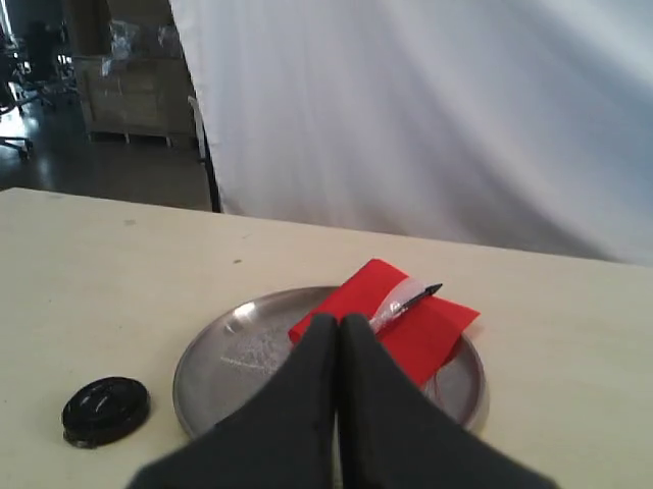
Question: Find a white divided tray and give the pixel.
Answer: no white divided tray in this image

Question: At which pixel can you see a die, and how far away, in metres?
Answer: not in the image

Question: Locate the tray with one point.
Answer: (218, 367)

